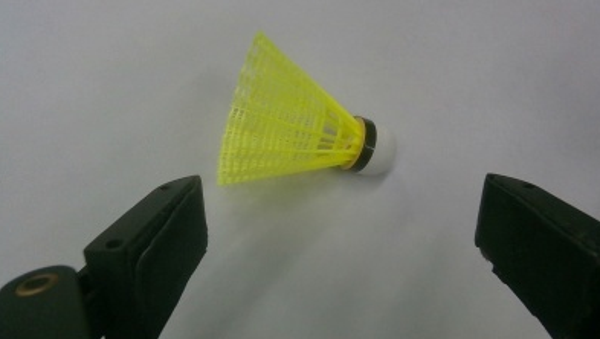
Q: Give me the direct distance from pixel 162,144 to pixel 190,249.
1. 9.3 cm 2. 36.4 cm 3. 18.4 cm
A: 1
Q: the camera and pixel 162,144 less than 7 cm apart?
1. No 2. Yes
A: 1
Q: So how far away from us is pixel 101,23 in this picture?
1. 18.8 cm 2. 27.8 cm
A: 1
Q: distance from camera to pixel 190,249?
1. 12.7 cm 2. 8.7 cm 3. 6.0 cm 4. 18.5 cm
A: 2
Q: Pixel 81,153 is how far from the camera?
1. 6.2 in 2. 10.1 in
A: 1
